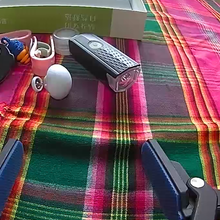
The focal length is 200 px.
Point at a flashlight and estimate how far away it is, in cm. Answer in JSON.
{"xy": [105, 60], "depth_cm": 15.3}
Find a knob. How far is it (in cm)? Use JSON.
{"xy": [58, 82], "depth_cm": 14.0}
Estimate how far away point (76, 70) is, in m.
0.178
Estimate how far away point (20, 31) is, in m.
0.200
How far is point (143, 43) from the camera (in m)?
0.212
